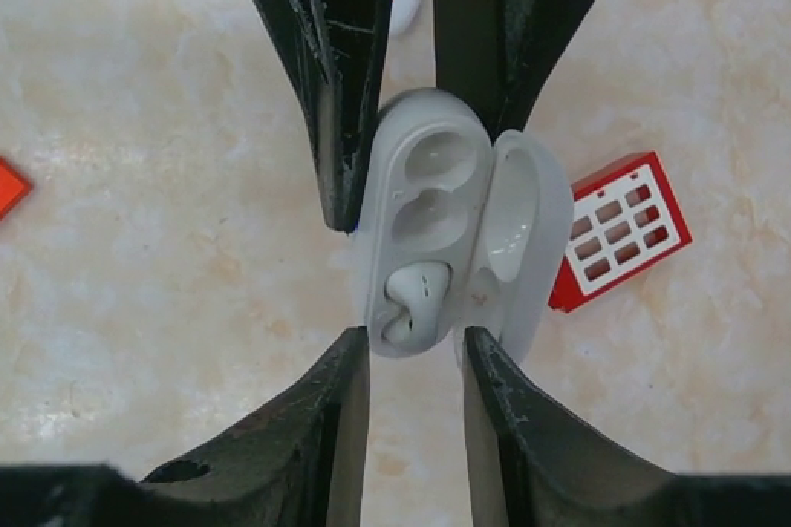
### How far are the fingers' ends from the white earbud at x=418, y=282? [inches] Tell me briefly.
The fingertips are 0.7in from the white earbud at x=418, y=282.

